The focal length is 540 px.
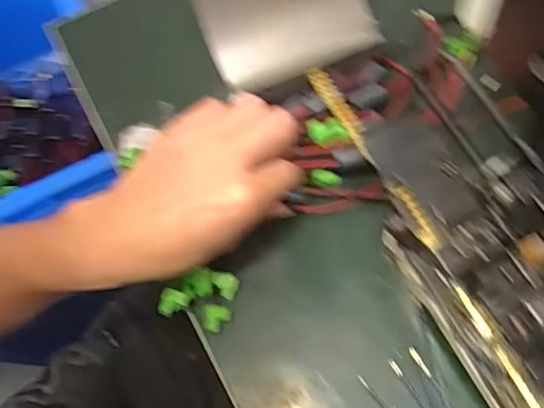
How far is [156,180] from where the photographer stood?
34.7 cm

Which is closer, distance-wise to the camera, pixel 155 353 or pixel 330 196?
pixel 330 196

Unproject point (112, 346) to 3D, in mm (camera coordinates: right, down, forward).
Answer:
(-168, 153, 578)

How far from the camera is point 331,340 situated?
0.392 m

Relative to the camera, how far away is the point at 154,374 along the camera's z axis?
1.855ft

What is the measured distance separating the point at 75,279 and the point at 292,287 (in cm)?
15.4

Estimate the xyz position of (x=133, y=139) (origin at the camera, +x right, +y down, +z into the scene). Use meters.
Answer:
(-0.116, -0.053, 0.479)

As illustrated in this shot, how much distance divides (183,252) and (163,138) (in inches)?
3.05

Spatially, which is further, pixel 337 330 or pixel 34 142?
pixel 34 142

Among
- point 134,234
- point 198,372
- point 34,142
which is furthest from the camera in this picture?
point 34,142

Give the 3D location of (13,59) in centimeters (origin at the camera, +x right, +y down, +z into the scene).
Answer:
(-33.4, -18.4, 76.1)

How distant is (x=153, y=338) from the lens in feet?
1.901

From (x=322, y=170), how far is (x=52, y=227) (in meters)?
0.200

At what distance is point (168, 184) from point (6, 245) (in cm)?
11.9

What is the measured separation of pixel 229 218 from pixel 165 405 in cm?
30.6

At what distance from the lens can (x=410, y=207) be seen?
34.0 centimetres

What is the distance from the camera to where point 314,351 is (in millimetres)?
392

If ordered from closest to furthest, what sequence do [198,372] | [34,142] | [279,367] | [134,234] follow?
[134,234], [279,367], [198,372], [34,142]

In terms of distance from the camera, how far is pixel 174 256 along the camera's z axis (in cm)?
34.0

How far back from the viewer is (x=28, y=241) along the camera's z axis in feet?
1.186

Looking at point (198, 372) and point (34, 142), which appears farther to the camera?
point (34, 142)

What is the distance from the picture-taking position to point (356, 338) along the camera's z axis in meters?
0.389

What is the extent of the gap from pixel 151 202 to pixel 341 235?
0.154 m
